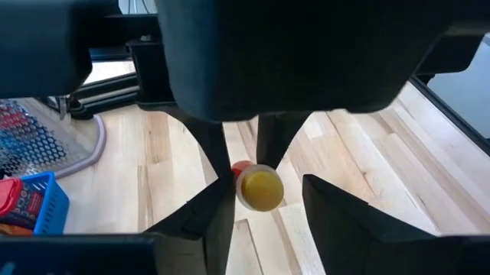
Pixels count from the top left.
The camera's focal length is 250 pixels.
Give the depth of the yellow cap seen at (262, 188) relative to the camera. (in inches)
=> 3.8 in
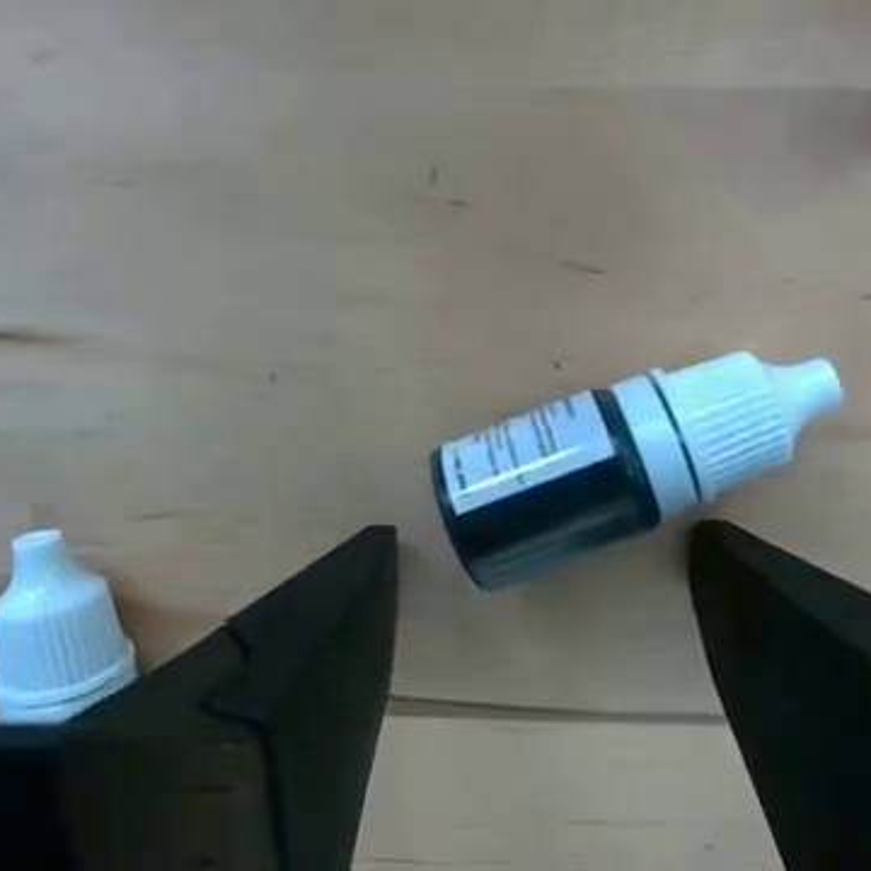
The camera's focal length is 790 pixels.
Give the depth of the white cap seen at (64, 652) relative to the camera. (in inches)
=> 3.8 in
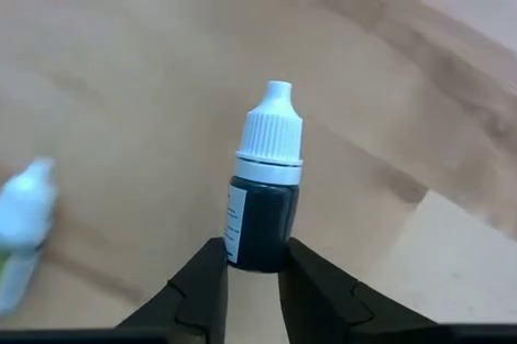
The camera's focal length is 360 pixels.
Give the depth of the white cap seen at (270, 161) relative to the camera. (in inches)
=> 3.4 in
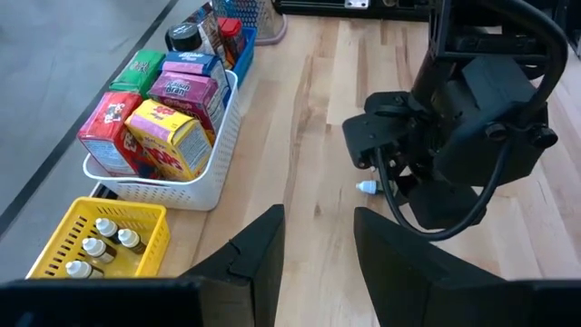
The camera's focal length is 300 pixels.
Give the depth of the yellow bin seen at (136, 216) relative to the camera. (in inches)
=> 13.6 in
